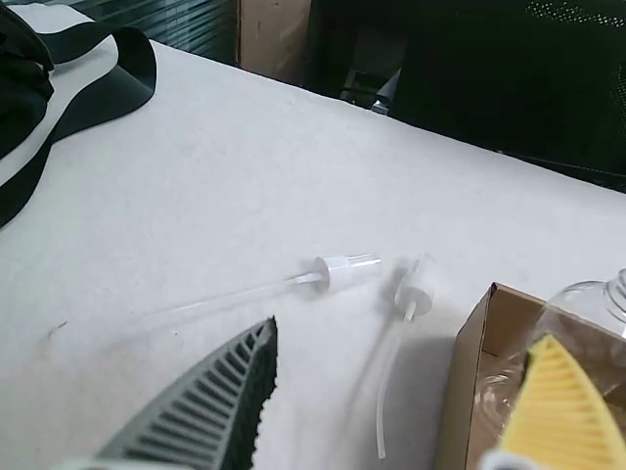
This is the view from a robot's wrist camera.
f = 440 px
[INFO] camera range to the surface at (529, 172): 41 cm.
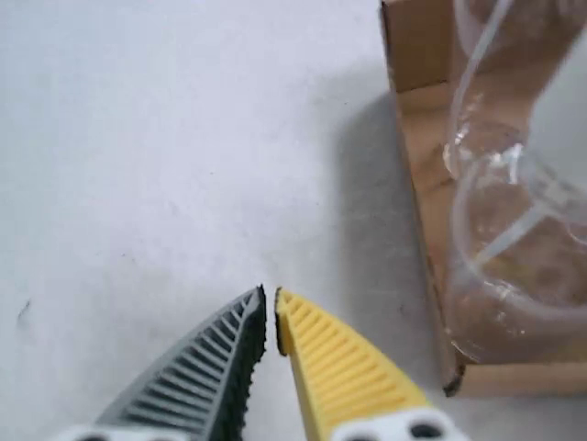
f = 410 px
[INFO] camera range to the surface at (102, 270): 22 cm.
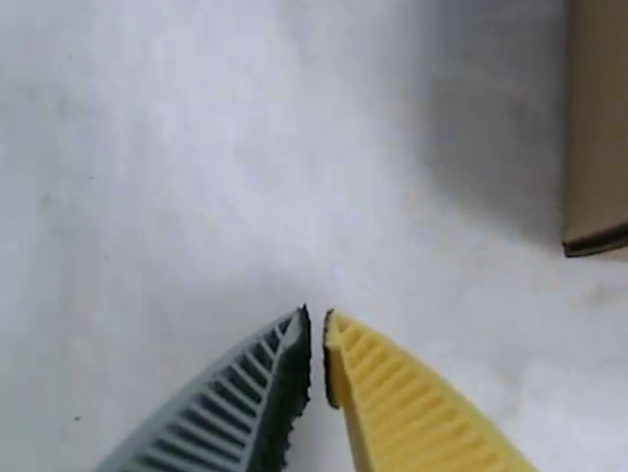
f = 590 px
[INFO] camera range to the surface at (526, 158): 14 cm.
